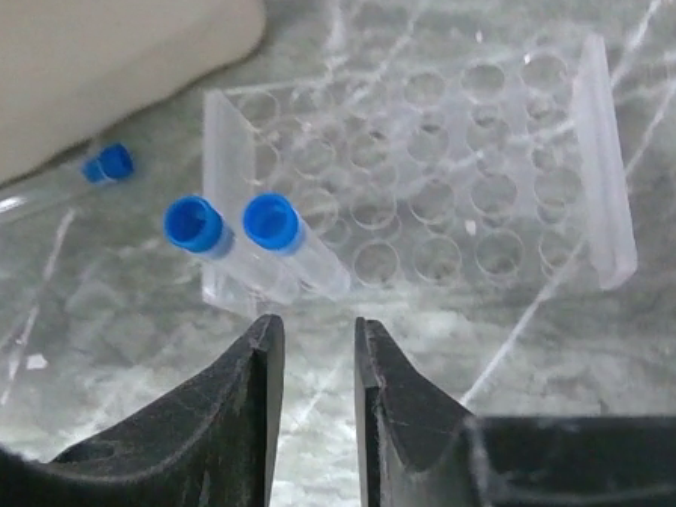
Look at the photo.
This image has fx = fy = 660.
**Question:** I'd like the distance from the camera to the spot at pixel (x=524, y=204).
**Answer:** roughly 229 mm

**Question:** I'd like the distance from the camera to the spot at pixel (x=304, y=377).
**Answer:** roughly 235 mm

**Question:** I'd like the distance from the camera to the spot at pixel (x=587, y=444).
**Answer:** roughly 34 mm

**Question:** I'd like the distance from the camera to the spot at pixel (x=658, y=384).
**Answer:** roughly 208 mm

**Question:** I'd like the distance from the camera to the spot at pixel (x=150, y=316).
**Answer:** roughly 254 mm

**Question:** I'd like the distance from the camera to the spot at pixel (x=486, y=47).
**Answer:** roughly 246 mm

